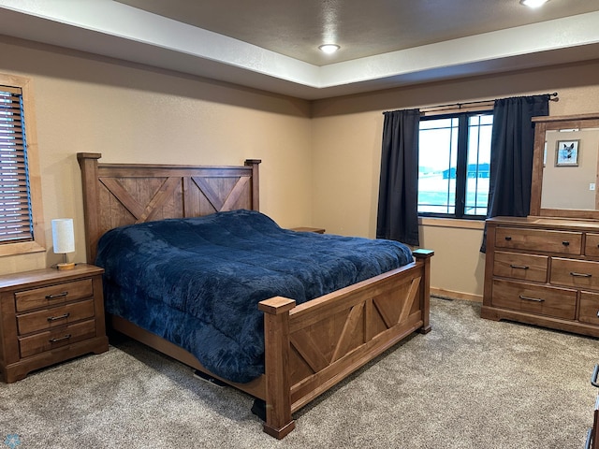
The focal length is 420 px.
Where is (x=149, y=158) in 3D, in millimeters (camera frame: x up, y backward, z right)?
(620, -3939, -1412)

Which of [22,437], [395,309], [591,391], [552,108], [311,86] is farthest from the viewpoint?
[311,86]

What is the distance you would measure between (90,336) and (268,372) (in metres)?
1.71

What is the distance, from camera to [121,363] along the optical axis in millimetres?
3047

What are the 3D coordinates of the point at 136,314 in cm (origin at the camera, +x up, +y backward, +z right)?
(-66, -306, -119)

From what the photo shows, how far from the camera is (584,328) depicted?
11.4ft

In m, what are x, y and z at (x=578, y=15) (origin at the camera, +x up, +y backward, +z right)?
(1.64, -3.28, 2.19)

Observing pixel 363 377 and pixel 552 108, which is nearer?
pixel 363 377

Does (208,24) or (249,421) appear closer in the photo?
(249,421)

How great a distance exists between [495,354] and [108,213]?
3353mm

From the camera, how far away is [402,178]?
4.84 m

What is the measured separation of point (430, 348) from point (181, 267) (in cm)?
200

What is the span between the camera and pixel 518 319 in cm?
380

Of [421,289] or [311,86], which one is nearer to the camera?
[421,289]

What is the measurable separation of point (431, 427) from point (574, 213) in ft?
8.68

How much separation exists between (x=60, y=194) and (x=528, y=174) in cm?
422

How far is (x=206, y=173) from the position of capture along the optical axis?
4375mm

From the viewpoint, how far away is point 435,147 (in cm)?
479

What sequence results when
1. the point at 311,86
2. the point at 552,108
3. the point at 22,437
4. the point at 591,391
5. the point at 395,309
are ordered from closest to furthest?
the point at 22,437, the point at 591,391, the point at 395,309, the point at 552,108, the point at 311,86

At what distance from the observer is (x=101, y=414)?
238cm

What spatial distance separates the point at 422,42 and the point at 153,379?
3677 mm

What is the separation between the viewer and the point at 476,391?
2.63 m

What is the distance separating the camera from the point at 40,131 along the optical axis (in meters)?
3.23
